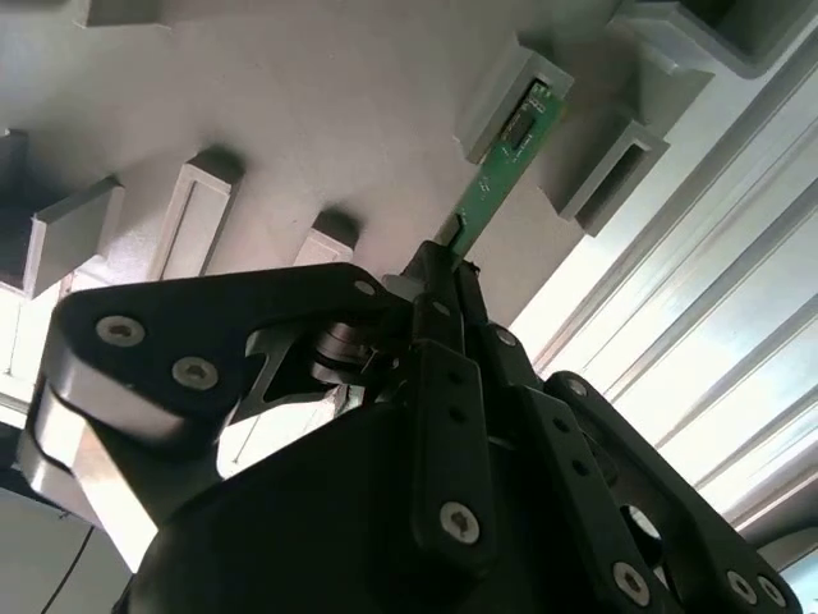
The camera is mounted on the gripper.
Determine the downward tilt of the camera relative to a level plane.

58 deg

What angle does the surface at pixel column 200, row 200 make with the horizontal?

5 deg

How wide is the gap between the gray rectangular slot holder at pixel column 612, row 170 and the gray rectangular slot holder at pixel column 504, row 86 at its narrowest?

0.020 metres

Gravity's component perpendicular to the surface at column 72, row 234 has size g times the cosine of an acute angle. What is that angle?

87 deg

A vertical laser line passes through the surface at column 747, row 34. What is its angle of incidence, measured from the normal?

89 deg

